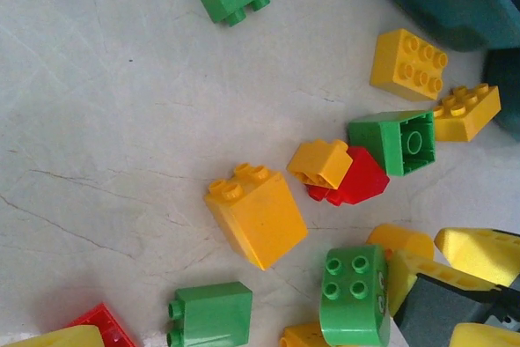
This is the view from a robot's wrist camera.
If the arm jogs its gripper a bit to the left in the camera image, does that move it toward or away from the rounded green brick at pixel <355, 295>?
away from
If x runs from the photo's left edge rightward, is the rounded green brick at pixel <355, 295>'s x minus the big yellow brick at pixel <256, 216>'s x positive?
yes
